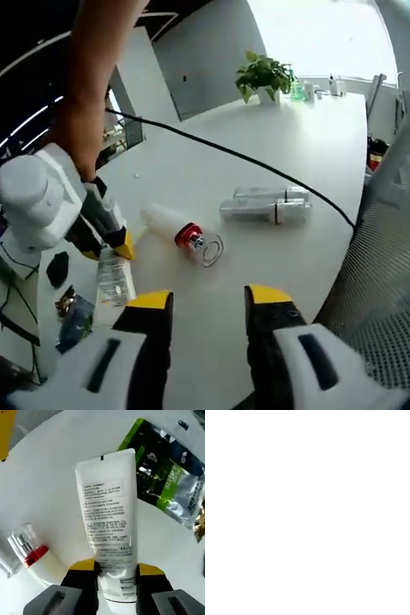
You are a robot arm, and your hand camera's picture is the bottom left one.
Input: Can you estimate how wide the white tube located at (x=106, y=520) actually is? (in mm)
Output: About 43 mm.
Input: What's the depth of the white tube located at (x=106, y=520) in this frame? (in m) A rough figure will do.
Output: About 0.09 m.
